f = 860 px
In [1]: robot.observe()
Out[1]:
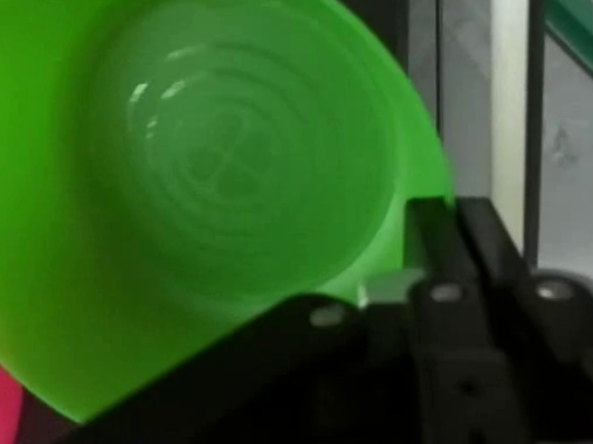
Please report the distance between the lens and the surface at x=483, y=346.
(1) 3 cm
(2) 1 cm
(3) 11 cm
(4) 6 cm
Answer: 3
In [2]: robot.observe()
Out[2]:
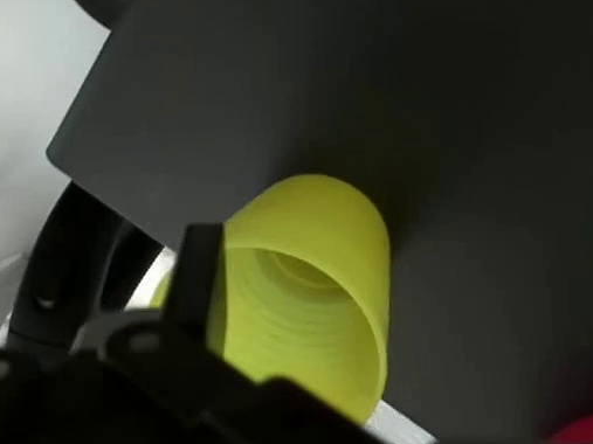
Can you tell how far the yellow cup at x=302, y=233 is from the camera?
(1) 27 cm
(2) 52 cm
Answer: 1
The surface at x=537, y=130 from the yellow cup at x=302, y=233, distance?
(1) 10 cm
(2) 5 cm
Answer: 1
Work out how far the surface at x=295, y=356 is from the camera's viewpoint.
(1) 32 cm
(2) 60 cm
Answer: 1
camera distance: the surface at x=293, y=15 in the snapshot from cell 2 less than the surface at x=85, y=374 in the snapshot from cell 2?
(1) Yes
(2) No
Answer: 2
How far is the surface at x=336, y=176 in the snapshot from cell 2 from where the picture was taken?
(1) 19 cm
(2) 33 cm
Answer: 2
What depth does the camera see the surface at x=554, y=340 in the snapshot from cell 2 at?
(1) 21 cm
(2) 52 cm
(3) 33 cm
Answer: 3
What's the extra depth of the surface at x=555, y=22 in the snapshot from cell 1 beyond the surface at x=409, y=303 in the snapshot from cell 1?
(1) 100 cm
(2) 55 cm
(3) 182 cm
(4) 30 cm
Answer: 4
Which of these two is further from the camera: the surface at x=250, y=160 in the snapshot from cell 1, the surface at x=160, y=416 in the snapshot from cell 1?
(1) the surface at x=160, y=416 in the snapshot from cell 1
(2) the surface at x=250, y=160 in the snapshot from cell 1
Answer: 2
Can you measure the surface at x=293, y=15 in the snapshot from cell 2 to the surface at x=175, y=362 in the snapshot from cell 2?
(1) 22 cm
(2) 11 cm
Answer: 1
